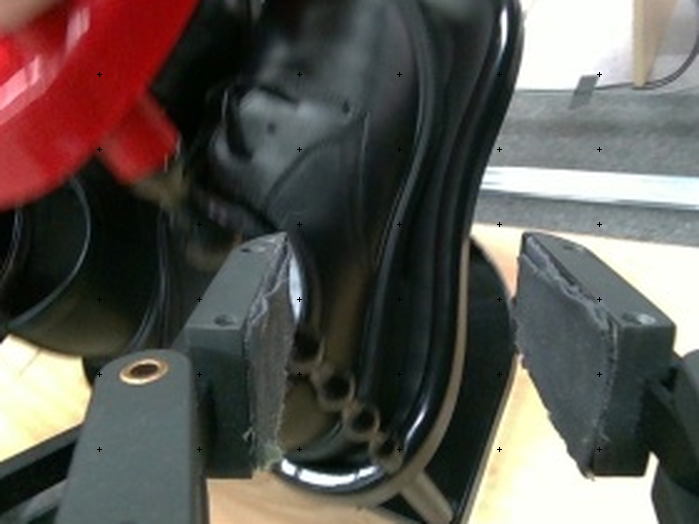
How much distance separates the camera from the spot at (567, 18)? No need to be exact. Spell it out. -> One hundred seventy-four centimetres.
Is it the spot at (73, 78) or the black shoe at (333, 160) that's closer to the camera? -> The spot at (73, 78).
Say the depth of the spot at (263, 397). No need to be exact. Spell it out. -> Eight centimetres.
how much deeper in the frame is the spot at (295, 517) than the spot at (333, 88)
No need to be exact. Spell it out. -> Eleven centimetres.
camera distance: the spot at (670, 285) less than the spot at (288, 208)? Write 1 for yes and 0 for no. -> 0
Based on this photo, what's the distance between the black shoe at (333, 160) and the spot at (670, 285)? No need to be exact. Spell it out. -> Twenty-six centimetres.
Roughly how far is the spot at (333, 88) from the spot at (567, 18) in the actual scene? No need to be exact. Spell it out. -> One hundred eighty-one centimetres.
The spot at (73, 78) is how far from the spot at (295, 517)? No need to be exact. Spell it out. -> Thirty-three centimetres.
